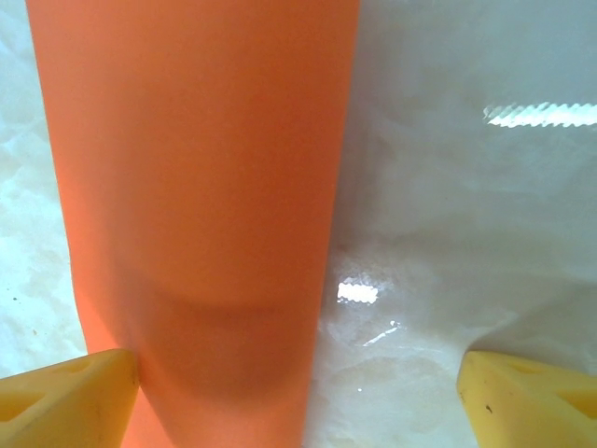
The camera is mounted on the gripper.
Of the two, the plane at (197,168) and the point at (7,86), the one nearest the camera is the plane at (197,168).
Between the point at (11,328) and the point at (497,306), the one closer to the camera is the point at (497,306).
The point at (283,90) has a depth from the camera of 63 millimetres.
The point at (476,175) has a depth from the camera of 74 millimetres.
